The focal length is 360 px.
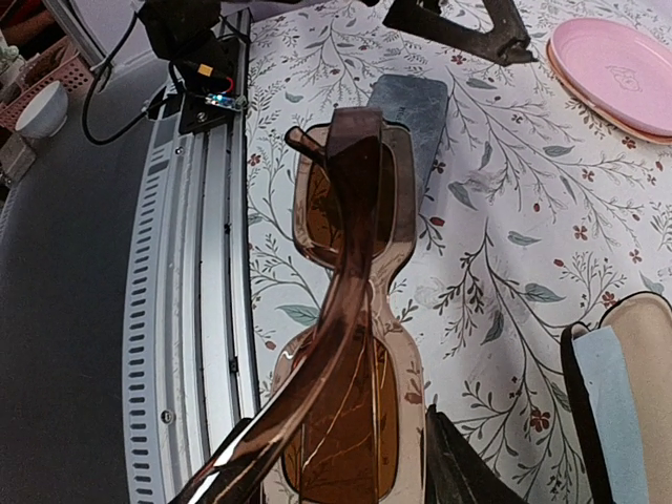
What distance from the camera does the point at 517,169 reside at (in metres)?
0.27

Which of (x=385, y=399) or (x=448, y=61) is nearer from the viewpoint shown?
(x=385, y=399)

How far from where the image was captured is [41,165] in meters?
0.46

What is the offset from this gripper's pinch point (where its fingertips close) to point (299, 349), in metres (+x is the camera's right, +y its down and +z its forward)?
(-0.012, -0.025, 0.004)

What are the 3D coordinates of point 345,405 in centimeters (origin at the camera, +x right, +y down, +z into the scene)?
(0.2, 3.9, 8.4)

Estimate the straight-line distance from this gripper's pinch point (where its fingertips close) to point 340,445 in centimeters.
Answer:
1.3

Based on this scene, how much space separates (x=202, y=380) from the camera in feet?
0.81

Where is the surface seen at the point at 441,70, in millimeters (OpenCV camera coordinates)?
(113, -195, 346)

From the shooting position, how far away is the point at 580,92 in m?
0.27

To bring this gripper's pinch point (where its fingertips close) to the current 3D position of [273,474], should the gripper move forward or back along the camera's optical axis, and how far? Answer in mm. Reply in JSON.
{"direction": "back", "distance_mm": 17}

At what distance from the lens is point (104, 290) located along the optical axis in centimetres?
30.3

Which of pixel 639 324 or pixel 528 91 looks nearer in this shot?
pixel 639 324

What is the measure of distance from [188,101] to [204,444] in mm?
383

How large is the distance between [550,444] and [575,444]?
1.9 cm

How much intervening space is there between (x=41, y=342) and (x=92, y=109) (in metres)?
0.40

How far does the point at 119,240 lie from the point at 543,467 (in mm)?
420

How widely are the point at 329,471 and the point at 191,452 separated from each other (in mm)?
203

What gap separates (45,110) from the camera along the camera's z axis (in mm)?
437

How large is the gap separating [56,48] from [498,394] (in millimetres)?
1019

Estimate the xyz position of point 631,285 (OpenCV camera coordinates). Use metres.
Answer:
(0.226, 0.027, 0.211)

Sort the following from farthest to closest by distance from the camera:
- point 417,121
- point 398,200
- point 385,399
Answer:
point 417,121 → point 398,200 → point 385,399

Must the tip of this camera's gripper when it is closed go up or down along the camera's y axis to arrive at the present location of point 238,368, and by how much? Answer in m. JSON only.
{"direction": "down", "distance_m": 0.035}

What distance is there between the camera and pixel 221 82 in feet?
1.25

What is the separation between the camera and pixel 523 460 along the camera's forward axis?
18.1cm

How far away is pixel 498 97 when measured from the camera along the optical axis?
1.035 ft

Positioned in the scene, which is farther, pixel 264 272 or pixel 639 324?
pixel 264 272

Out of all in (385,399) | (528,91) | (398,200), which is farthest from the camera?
(528,91)
